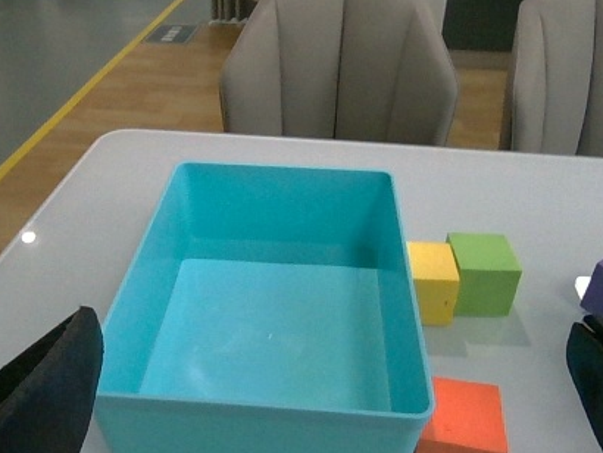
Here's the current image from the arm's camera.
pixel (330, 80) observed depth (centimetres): 101.3
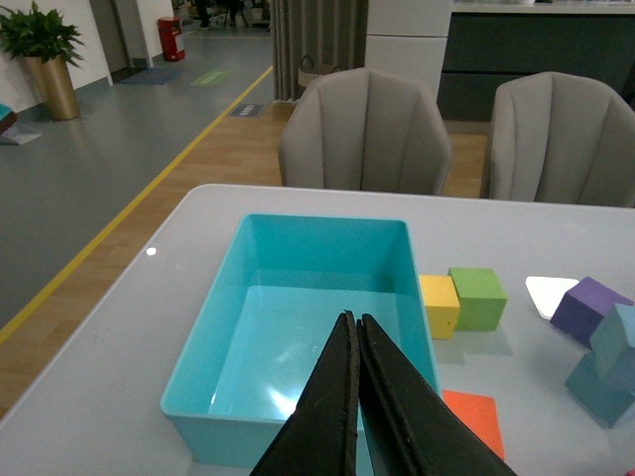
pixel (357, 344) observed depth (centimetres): 8.4
